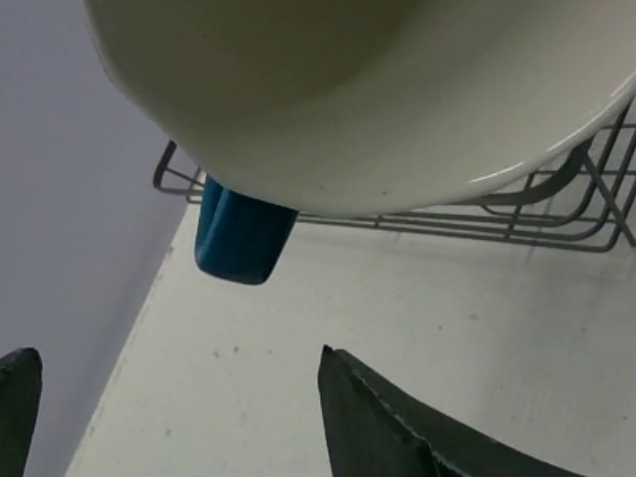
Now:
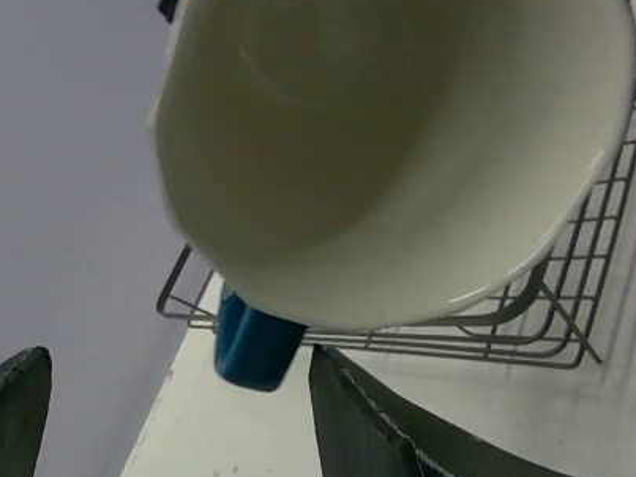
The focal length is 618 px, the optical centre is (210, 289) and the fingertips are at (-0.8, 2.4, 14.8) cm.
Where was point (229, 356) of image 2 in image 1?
[205, 246]
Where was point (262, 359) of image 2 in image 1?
[245, 249]
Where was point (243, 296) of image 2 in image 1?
[215, 176]
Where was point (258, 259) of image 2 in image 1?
[226, 122]
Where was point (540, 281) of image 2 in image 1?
[584, 154]
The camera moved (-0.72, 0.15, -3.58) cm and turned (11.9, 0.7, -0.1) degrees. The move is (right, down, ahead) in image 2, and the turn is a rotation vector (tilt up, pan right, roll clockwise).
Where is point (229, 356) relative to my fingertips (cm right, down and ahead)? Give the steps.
In image 1: (205, 246)
Lens distortion: small
With the camera's turn undone = (205, 246) rotated by (-11.9, -0.7, 0.1) degrees = (197, 375)
Parallax in x = 197 − 229 = -32 px
Pixels from centre = 197 − 210 = -13 px
Depth = (focal length × move right − pixels from centre × move ahead) ÷ parallax = (618 × (-0.72) − (-13) × (-3.58)) ÷ (-32) = (-444.96 − 46.54) ÷ (-32) = -491.5 ÷ (-32) = 15.4 cm
Right of the camera = (x − centre x) × depth ÷ focal length = (229 − 210) × 15.4 ÷ 618 = 0.5 cm
Down from the camera = (y − centre y) × depth ÷ focal length = (356 − 289) × 15.4 ÷ 618 = 1.7 cm
Offset = (right, down, depth) − fingertips = (0.5, 1.7, 15.4) − (-0.8, 2.4, 14.8) = (1.3, -0.7, 0.6) cm
Is that point where the fingertips would close? maybe
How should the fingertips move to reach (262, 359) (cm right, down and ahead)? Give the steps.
In image 1: (245, 249)
Lens distortion: small
With the camera's turn undone = (245, 249) rotated by (-11.9, -0.7, 0.1) degrees = (238, 378)
Parallax in x = 238 − 262 = -24 px
Pixels from centre = 238 − 210 = 28 px
Depth = (focal length × move right − pixels from centre × move ahead) ÷ parallax = (618 × (-0.72) − 28 × (-3.58)) ÷ (-24) = (-444.96 − (-100.24)) ÷ (-24) = -344.72 ÷ (-24) = 14.4 cm
Right of the camera = (x − centre x) × depth ÷ focal length = (262 − 210) × 14.4 ÷ 618 = 1.2 cm
Down from the camera = (y − centre y) × depth ÷ focal length = (359 − 289) × 14.4 ÷ 618 = 1.6 cm
Offset = (right, down, depth) − fingertips = (1.2, 1.6, 14.4) − (-0.8, 2.4, 14.8) = (2.0, -0.8, -0.4) cm
Is that point where the fingertips would close? maybe
